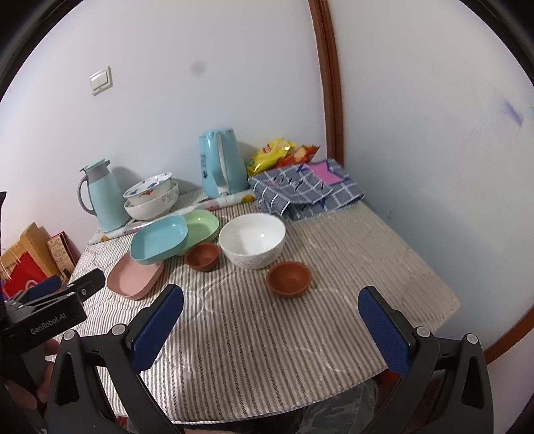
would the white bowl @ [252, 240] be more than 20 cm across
No.
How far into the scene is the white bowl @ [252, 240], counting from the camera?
41.0 cm.
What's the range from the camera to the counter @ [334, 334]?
25.5 cm.
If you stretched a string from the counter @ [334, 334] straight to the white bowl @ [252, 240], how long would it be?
23.6 cm.
